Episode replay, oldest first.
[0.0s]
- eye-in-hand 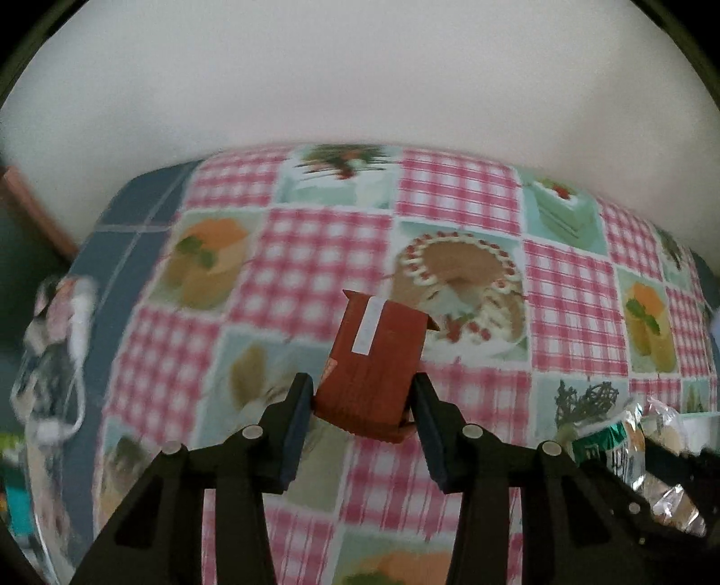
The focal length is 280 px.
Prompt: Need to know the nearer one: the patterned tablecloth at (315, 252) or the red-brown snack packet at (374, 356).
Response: the red-brown snack packet

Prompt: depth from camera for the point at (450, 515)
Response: 13.8 centimetres

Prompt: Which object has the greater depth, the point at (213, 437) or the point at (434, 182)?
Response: the point at (434, 182)

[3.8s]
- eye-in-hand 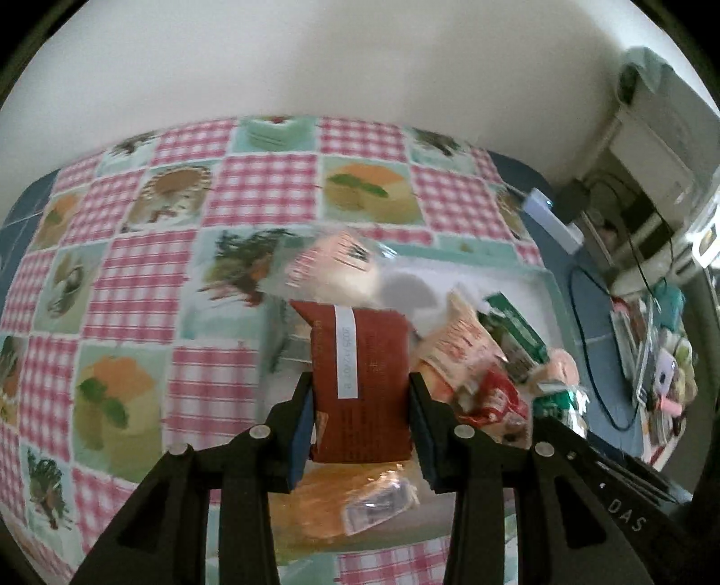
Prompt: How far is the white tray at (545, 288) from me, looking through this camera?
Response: 27.0 centimetres

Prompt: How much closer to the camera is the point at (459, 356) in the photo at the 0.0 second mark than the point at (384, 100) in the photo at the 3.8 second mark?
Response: 16.3 centimetres

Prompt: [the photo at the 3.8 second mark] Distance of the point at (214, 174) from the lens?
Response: 27.7 centimetres

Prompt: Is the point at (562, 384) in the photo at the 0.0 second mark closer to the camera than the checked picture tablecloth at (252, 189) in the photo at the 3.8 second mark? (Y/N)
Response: Y

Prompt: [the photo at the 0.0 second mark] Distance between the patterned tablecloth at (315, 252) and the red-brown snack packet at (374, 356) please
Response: 14.1 centimetres

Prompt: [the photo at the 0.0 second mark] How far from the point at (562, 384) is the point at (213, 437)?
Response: 27.2 centimetres

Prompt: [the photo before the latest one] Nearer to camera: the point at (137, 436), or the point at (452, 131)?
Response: the point at (137, 436)

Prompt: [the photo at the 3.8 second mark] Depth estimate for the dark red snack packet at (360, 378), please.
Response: 10.2 centimetres

